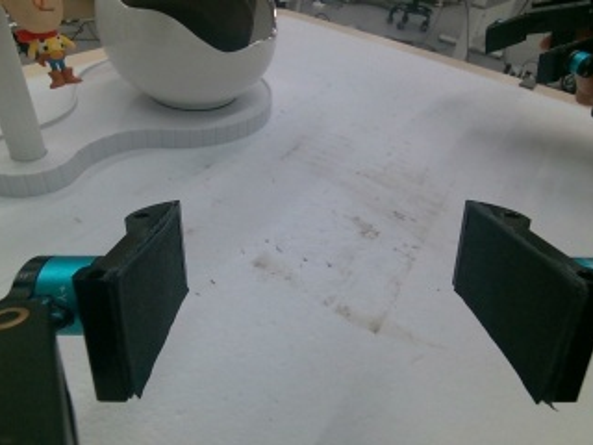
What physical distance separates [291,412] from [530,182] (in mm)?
288

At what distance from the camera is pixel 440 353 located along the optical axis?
196mm

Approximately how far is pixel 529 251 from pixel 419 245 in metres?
0.176

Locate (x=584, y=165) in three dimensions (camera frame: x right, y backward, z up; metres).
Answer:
(0.269, -0.381, 0.053)

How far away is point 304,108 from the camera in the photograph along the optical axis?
38.7cm

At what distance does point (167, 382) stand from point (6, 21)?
0.199m

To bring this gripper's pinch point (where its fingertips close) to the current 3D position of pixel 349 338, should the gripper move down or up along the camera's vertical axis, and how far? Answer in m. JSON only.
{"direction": "down", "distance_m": 0.048}

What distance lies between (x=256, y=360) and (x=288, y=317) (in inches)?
1.11

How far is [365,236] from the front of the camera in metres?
0.255

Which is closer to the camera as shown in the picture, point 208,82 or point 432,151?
point 208,82

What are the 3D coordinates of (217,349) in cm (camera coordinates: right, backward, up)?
(-3.5, -18.0, -5.7)

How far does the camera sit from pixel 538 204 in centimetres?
31.4

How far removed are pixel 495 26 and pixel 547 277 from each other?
37.5cm

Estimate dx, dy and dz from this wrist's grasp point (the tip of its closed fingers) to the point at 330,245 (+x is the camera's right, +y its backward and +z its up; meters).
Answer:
(0.014, -0.129, -0.006)

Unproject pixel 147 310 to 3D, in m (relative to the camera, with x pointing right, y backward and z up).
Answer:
(-0.031, -0.082, -0.018)

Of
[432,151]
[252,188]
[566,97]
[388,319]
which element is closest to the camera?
[388,319]

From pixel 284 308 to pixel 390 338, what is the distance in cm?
5.4

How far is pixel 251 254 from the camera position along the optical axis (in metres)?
0.228

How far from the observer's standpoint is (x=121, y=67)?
0.941ft

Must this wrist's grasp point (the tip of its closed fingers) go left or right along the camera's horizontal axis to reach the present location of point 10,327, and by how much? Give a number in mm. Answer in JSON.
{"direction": "left", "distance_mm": 50}

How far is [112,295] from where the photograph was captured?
0.229 ft

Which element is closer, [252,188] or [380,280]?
[380,280]

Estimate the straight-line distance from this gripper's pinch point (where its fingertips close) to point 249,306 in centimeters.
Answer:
9.8

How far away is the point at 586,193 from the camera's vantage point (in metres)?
0.340

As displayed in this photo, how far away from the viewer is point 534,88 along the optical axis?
1.938 feet

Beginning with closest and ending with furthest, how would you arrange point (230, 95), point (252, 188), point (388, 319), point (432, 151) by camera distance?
point (388, 319), point (252, 188), point (230, 95), point (432, 151)
